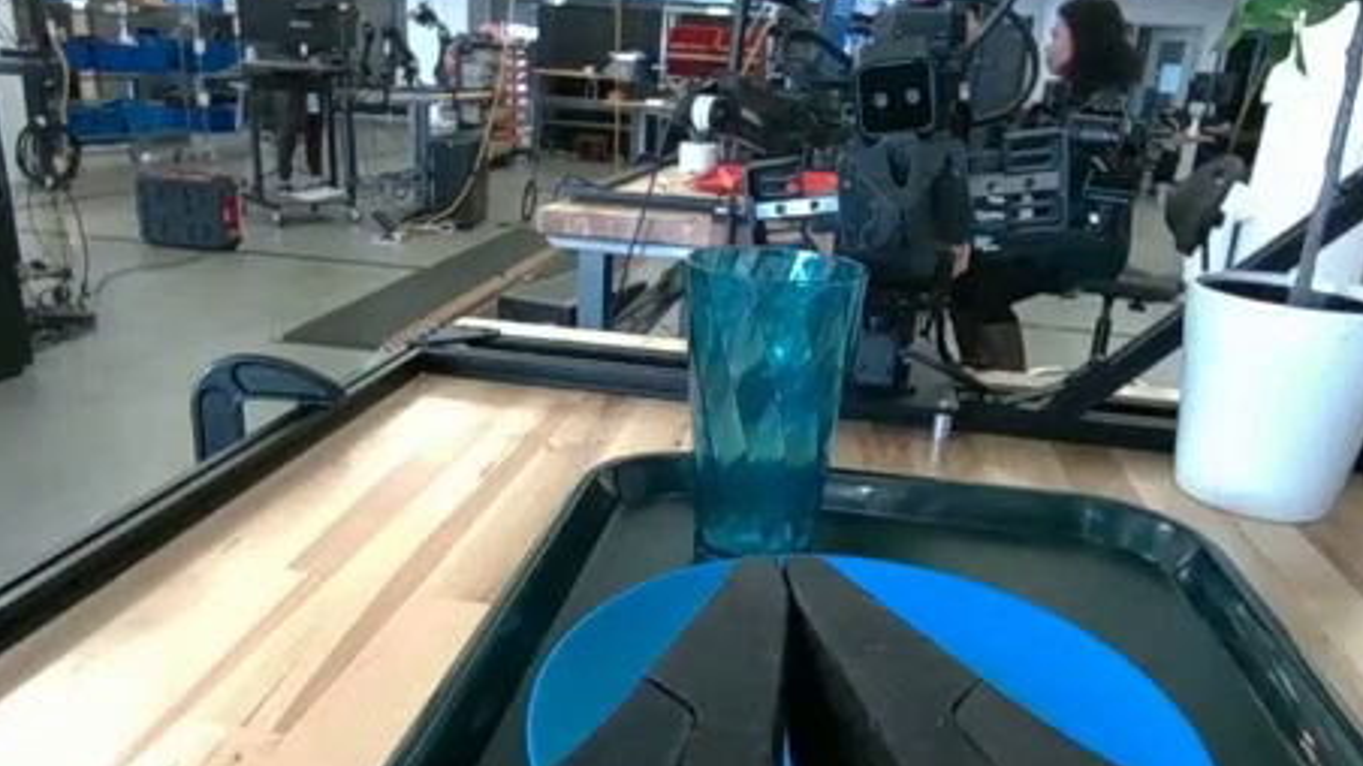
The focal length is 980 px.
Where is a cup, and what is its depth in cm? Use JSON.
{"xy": [770, 294], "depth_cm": 47.4}
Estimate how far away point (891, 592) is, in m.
0.46
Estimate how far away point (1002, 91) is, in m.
0.62
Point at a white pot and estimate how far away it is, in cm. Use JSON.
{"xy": [1286, 366], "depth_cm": 58.1}
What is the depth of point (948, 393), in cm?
75.9
